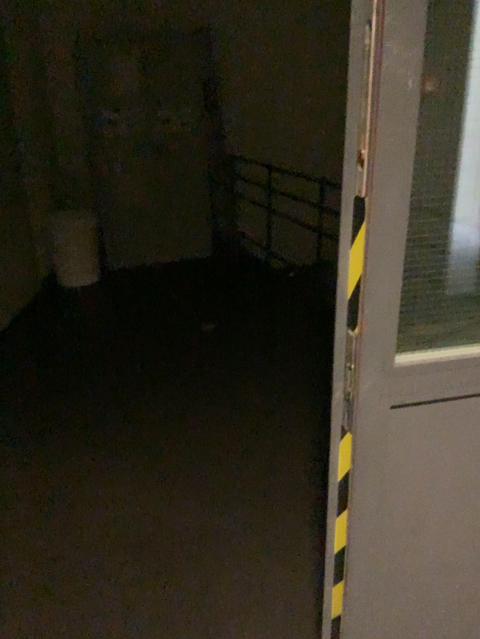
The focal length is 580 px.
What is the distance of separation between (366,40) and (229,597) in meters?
1.65

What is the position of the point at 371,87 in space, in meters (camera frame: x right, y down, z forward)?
(0.19, -0.33, 0.82)

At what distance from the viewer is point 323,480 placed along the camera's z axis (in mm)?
1145

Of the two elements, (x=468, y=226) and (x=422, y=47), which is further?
(x=468, y=226)

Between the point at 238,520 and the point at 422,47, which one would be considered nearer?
the point at 422,47

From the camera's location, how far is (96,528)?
214 cm

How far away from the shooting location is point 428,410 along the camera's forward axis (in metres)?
1.07

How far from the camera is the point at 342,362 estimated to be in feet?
3.37

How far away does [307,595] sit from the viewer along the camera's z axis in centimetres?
185

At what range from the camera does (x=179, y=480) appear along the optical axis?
2399 millimetres

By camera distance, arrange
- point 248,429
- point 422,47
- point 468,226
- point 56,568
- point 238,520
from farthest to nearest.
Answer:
point 248,429
point 238,520
point 56,568
point 468,226
point 422,47

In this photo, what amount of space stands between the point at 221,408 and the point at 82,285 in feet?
7.54

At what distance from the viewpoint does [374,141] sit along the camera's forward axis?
2.78 feet

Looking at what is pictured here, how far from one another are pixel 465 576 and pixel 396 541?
0.23 m

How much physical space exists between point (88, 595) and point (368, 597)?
1.03 meters

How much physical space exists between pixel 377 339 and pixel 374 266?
127 mm

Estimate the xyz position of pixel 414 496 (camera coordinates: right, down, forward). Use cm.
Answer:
(34, 35, 114)

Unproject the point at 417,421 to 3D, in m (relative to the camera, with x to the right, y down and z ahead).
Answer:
(0.33, 0.19, 1.07)

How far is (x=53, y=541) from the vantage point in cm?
208

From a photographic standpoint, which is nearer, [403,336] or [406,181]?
[406,181]

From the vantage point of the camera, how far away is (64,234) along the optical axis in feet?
15.3

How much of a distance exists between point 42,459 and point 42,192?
3.03 m

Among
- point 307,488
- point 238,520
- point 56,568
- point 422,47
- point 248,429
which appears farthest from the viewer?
point 248,429
